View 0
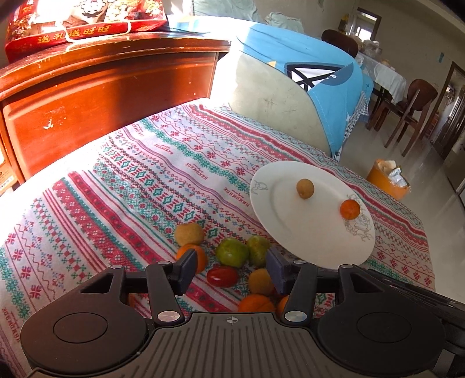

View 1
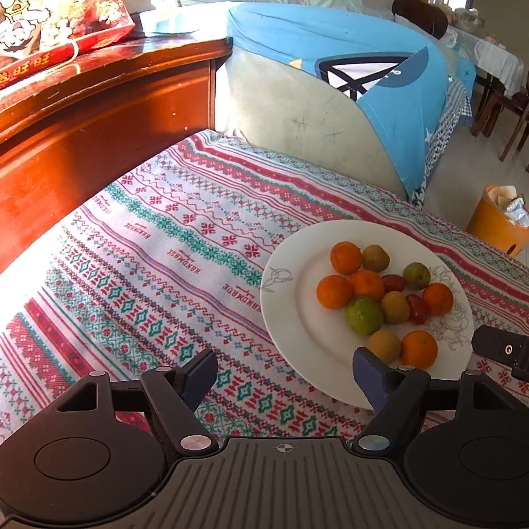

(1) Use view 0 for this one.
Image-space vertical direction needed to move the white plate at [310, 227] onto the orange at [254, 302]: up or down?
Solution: Down
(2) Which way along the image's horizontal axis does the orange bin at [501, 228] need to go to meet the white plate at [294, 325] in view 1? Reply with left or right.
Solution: Left
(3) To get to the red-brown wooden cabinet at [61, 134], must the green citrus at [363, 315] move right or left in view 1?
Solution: Left
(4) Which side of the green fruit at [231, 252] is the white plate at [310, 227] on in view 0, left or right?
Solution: Right
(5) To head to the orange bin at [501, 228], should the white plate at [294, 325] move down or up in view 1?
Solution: Up
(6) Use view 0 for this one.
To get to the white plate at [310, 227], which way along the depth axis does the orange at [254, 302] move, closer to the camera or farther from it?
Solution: Farther
